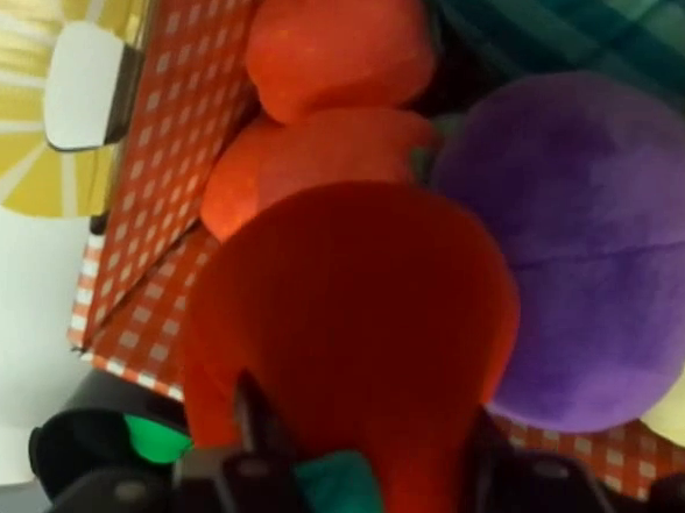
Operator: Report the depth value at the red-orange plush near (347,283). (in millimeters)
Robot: I'd estimate 156mm.
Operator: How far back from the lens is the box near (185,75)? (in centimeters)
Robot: Roughly 23.9cm.
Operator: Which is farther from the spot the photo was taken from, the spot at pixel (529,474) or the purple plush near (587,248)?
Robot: The purple plush near (587,248).
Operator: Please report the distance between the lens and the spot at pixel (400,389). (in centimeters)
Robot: Somewhere near 14.6cm.
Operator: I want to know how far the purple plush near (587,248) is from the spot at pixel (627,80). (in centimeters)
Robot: I'd say 5.4cm.
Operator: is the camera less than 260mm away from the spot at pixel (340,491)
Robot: yes
